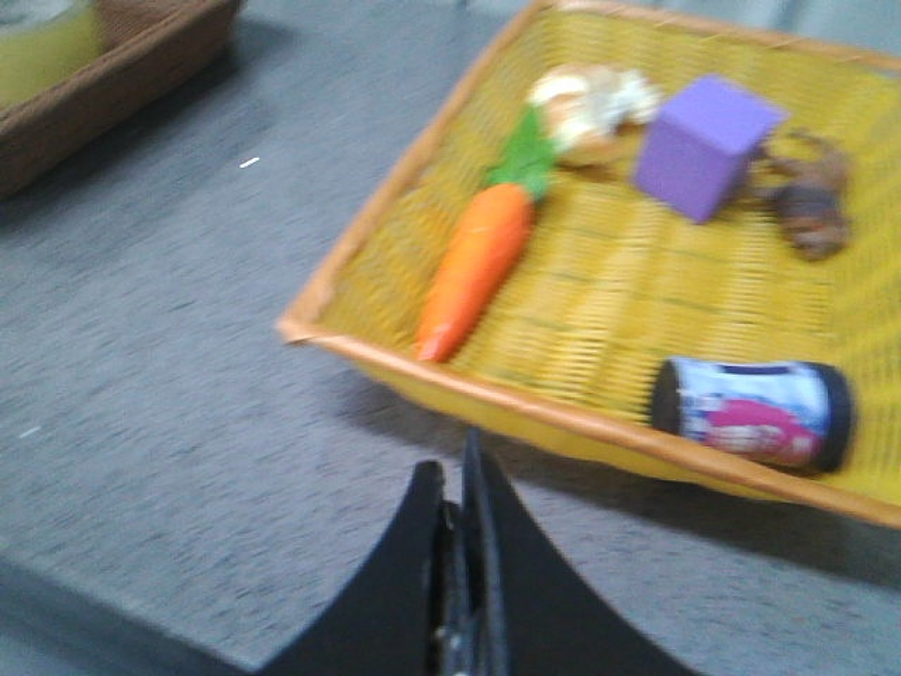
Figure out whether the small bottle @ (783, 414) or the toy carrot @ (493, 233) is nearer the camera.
The small bottle.
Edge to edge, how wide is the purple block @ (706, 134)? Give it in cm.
About 6.5 centimeters.
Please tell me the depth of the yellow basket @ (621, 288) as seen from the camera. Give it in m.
About 0.413 meters.
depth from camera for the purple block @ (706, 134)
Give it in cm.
About 42.3 centimeters.
